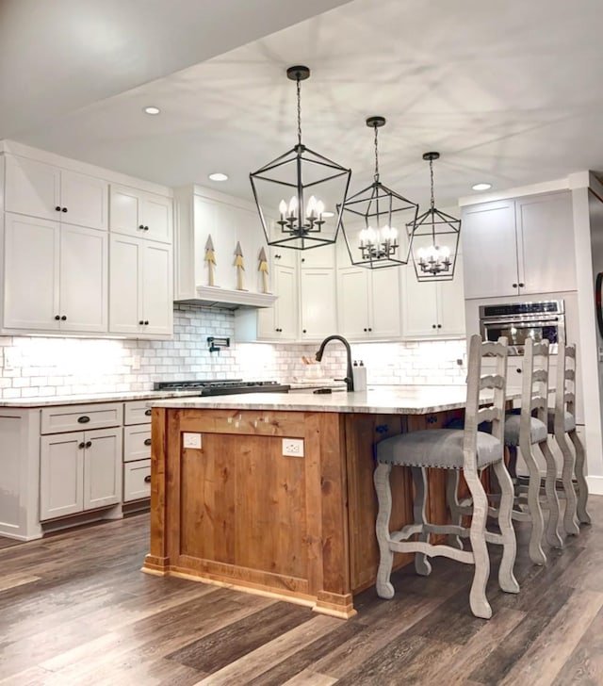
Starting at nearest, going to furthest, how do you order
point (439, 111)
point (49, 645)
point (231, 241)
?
point (49, 645) → point (439, 111) → point (231, 241)

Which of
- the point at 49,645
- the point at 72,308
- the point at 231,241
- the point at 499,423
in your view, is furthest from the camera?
the point at 231,241

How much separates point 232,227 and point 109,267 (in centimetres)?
131

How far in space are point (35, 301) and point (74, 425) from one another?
3.02ft

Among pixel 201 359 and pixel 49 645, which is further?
pixel 201 359

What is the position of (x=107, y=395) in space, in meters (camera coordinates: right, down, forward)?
(-1.42, 0.38, 4.55)

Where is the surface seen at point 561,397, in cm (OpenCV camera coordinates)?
(152, 32, 363)

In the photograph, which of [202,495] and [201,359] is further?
[201,359]

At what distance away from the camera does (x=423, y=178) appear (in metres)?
5.16

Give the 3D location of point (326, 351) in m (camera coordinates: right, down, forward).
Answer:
(0.29, 0.09, 7.23)

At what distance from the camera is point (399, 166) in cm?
484

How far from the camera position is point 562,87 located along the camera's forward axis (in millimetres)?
3531

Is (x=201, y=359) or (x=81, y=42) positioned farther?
(x=201, y=359)

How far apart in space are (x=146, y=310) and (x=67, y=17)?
2797 millimetres

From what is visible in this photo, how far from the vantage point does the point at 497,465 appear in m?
2.80

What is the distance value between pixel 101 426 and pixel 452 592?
262 centimetres

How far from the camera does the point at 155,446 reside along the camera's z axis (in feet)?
10.5

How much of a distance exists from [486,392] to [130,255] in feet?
9.99

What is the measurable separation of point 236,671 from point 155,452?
1.35m

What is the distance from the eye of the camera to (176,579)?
302 centimetres

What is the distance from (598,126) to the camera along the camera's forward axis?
4129mm

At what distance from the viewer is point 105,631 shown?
241cm

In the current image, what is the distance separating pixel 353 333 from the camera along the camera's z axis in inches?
260
